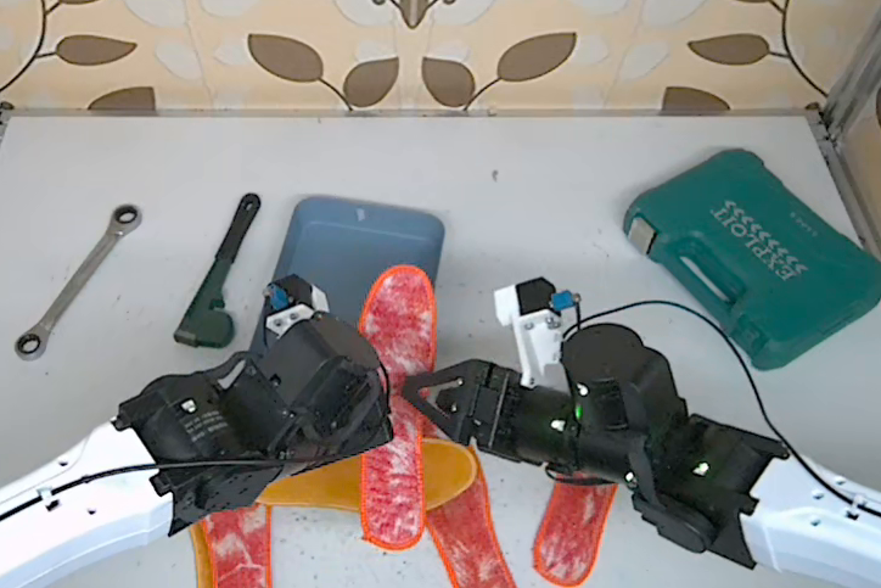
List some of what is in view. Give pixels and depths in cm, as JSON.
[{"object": "yellow insole vertical", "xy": [203, 542], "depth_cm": 85.6}, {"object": "silver combination wrench", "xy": [32, 346], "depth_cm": 100.0}, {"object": "green plastic tool case", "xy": [786, 284], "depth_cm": 99.9}, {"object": "green pipe wrench", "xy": [208, 323], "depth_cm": 101.1}]
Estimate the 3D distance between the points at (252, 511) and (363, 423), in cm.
33.6
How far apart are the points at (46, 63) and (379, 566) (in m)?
0.772
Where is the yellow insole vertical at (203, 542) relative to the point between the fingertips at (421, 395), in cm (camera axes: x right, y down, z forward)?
-20.2, 15.7, 7.7
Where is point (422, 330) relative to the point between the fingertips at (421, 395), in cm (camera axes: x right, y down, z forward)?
0.2, -5.5, 0.8
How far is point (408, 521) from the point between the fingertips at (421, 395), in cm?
10.5
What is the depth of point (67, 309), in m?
1.037
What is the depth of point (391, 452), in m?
0.766
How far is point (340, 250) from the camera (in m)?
1.085
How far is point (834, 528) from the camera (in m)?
0.531
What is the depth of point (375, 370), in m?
0.584
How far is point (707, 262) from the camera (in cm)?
103.6
